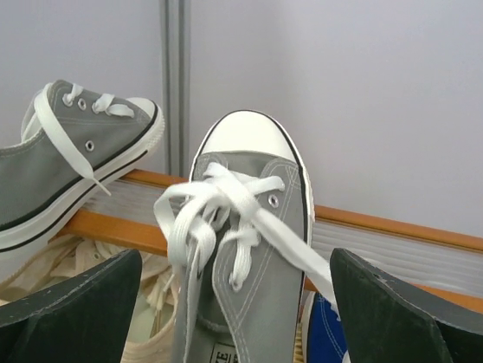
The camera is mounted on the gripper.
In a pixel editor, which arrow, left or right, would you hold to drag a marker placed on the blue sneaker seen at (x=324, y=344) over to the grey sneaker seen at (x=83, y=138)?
left

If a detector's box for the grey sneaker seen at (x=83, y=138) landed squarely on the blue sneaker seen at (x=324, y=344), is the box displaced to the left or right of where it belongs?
right

